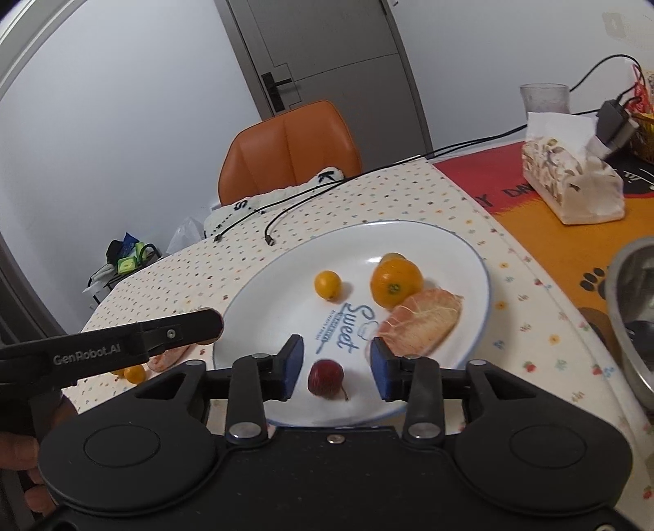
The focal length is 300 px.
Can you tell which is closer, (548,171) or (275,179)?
(548,171)

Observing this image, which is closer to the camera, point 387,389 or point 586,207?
point 387,389

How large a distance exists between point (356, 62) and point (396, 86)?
0.266 metres

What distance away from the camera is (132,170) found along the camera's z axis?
153.4 centimetres

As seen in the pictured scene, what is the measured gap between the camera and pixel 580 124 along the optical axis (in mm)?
216

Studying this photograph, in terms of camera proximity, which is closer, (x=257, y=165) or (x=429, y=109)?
(x=257, y=165)

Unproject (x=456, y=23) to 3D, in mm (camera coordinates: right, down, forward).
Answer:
(453, -927, 795)

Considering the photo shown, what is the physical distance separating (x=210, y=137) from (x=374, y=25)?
1132 millimetres

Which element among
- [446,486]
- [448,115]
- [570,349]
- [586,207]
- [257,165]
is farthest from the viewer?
[448,115]

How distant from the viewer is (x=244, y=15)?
116.7 cm

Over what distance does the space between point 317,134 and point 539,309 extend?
2.545 feet

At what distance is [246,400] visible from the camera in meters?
0.068

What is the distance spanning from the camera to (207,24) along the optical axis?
45.91 inches

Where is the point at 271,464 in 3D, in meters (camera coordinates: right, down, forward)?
(-0.012, 0.036, 0.047)

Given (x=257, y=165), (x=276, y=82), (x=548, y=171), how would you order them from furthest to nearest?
1. (x=276, y=82)
2. (x=257, y=165)
3. (x=548, y=171)

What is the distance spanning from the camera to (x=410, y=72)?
1.430 meters

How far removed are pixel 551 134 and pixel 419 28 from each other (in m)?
1.292

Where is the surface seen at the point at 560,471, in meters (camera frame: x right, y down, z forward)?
(0.042, 0.038, 0.035)

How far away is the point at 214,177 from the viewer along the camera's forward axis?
1.660 meters

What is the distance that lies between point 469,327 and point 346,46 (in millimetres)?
1716

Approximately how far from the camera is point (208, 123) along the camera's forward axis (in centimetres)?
148.6

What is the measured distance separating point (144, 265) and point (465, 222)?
1.893 metres

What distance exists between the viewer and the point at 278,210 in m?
0.554
